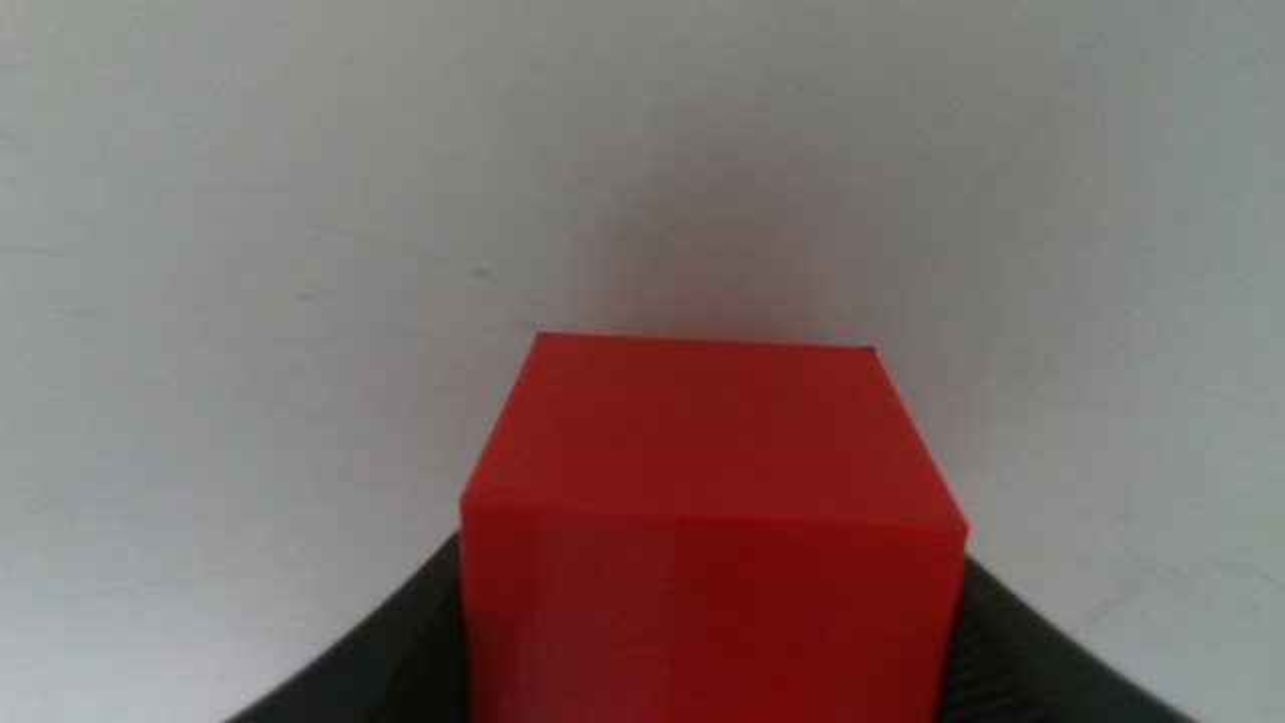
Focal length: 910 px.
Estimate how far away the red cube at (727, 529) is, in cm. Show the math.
True span ≈ 5.3 cm
Edge pixels: (460, 529), (966, 529)
Apparent span = 966 − 460 = 506 px
Distance from the camera = focal length × true span / apparent span = 910 × 5.3 / 506 = 9.5 cm
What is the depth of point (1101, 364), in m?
0.150
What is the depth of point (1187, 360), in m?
0.149
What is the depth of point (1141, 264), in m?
0.143
